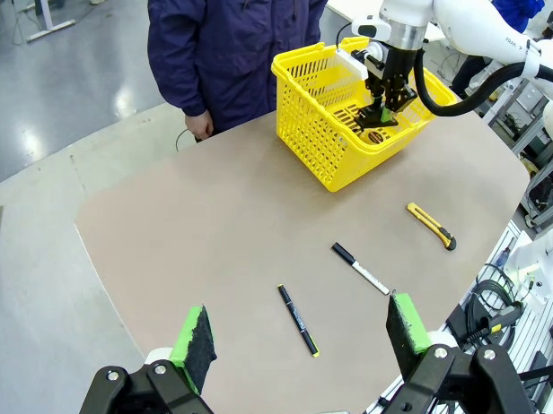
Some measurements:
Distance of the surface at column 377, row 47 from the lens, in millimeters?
449 millimeters
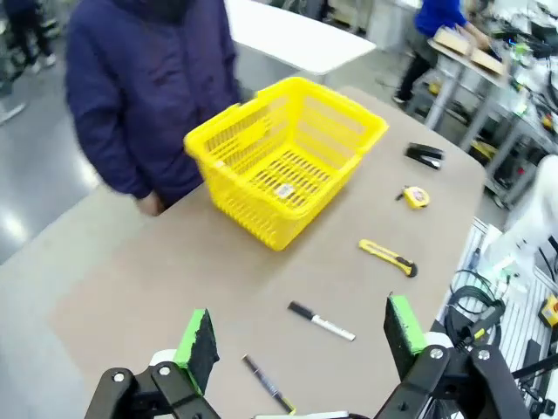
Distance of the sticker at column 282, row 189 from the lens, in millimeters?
727 millimeters
